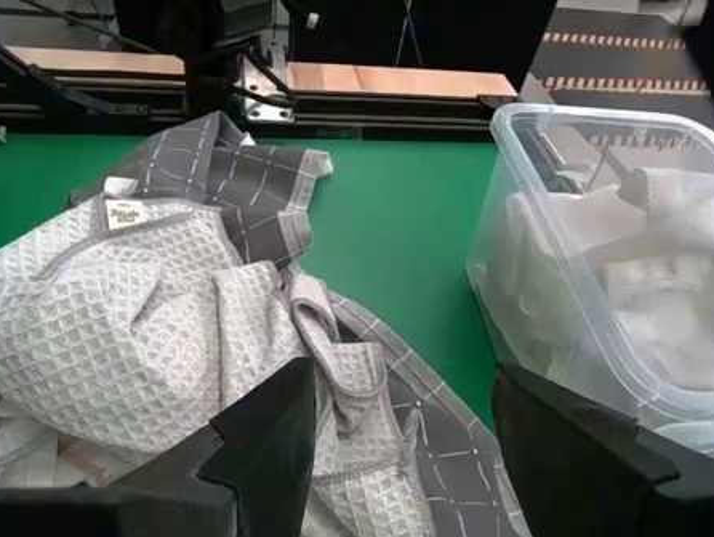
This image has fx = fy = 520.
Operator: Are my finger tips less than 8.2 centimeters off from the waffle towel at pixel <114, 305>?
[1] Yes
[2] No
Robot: 2
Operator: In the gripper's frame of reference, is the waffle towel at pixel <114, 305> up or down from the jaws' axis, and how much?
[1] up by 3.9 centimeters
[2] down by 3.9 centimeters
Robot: 2
